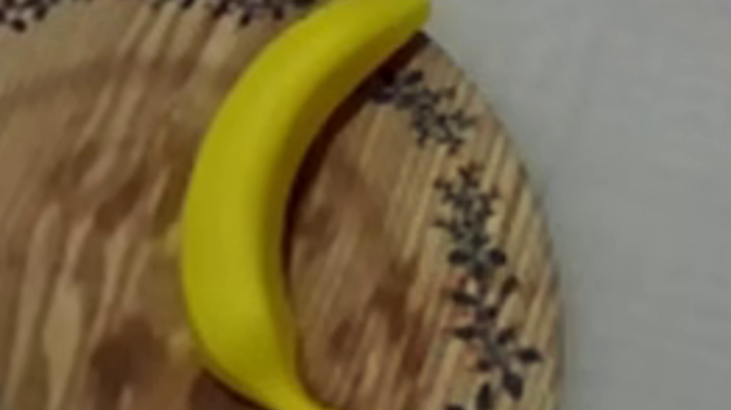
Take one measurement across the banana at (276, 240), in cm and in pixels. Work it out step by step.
Physical size ~ 14.2 cm
Endpoints: (243, 395), (328, 3)
Size in pixels = sqrt((328 - 243)**2 + (395 - 3)**2) = 401 px
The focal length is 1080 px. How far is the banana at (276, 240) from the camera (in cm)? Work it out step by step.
Distance from the camera = focal length * physical size / size in pixels = 1080 * 14.2 / 401 = 38.2 cm
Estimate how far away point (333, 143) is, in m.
0.395
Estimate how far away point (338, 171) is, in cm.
39.2
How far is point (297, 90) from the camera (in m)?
0.368
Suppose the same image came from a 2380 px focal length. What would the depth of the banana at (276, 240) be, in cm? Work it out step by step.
Distance from the camera = focal length * physical size / size in pixels = 2380 * 14.2 / 401 = 84.3 cm
